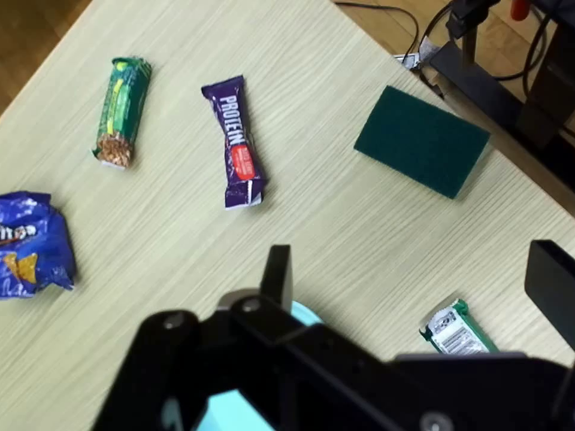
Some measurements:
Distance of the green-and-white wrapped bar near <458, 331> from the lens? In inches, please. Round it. 15
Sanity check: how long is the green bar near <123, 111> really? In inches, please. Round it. 5
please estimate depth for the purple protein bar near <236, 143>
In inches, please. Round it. 18
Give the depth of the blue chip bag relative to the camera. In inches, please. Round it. 20
